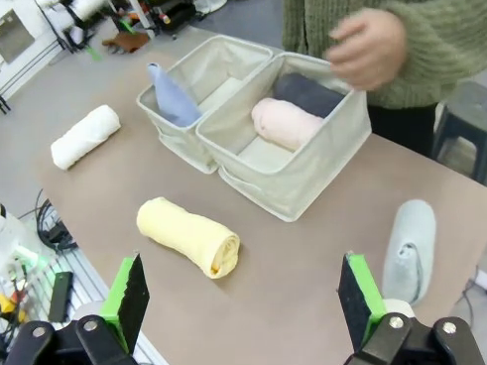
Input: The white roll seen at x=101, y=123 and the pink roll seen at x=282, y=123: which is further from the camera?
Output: The white roll is the more distant one.
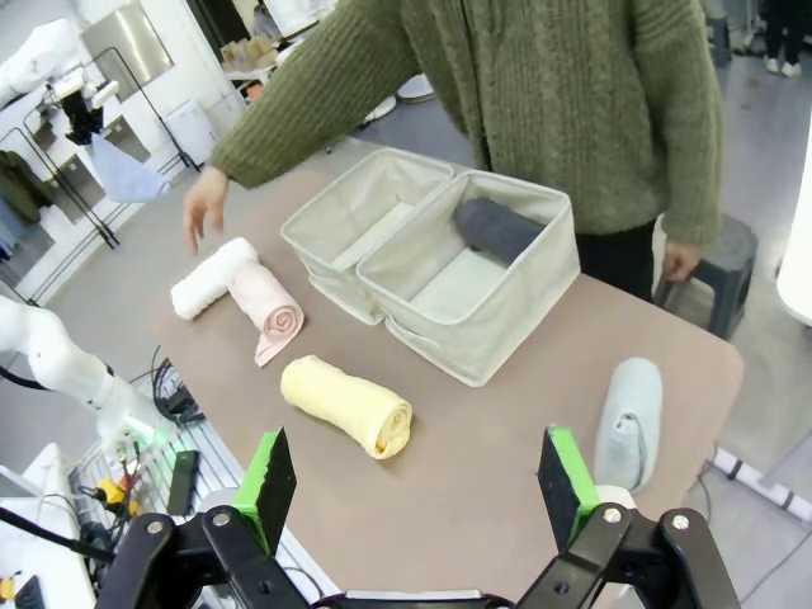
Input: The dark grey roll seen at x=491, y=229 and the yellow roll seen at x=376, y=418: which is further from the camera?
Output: The dark grey roll is the more distant one.
